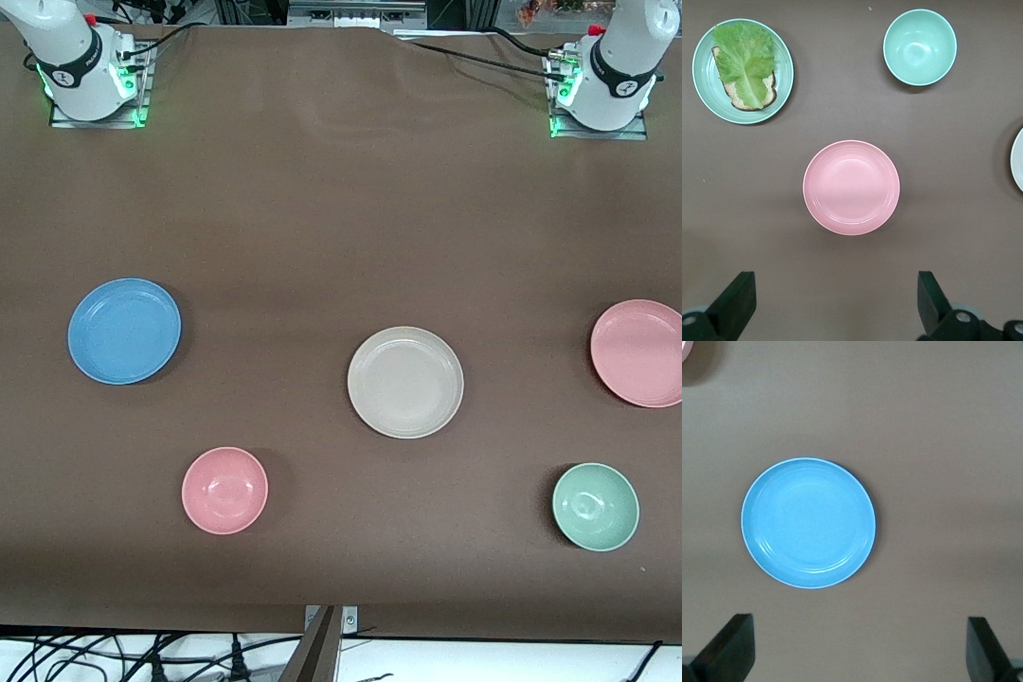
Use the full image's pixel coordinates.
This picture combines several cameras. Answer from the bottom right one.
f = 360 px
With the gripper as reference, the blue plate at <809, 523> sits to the left.
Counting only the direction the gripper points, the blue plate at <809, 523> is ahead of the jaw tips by 38.8 cm.
